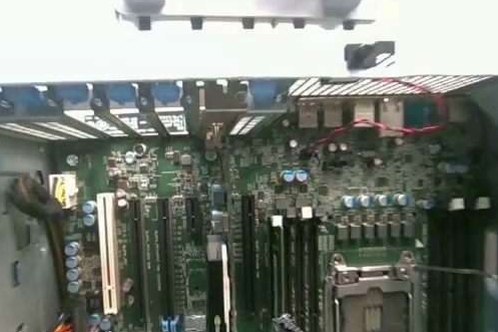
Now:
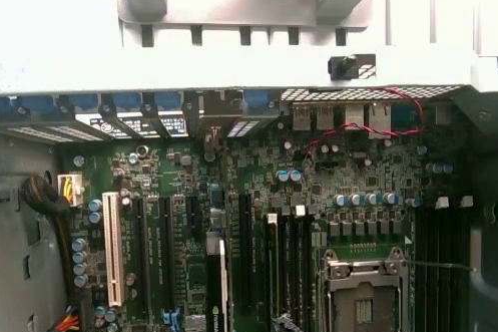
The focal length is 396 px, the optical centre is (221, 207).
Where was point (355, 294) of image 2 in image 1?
[364, 300]
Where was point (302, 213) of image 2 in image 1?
[308, 215]
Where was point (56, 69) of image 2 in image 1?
[40, 57]
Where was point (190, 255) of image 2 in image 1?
[190, 259]
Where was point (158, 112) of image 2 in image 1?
[156, 108]
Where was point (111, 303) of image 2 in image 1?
[107, 310]
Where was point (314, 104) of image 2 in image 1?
[321, 100]
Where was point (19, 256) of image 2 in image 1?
[6, 262]
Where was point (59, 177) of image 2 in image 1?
[51, 177]
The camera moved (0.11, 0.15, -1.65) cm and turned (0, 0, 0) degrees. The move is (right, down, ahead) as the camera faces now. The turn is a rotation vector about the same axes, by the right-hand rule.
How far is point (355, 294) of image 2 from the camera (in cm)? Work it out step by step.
Same point in image 1: (364, 300)
Lens distortion: small
Without the rotation = (364, 300) rotated by (0, 0, 0) degrees = (364, 300)
Parallax in x = 364 - 355 = 9 px, too small to triangulate
Depth by eye ~ 31.9 cm
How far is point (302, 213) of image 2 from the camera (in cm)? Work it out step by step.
Same point in image 1: (308, 215)
Lens distortion: small
Without the rotation = (308, 215) rotated by (0, 0, 0) degrees = (308, 215)
Parallax in x = 308 - 302 = 6 px, too small to triangulate
Depth by eye ~ 29.4 cm
